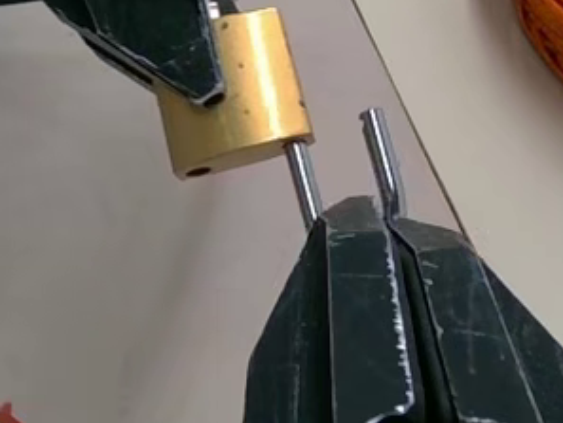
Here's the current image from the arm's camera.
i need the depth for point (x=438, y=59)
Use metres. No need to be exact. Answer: 0.43 m
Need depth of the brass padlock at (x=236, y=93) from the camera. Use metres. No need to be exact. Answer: 0.12 m
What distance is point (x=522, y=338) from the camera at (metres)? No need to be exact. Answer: 0.07 m
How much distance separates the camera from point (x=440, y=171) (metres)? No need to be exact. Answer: 0.38 m
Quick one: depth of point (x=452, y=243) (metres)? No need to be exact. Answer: 0.08 m
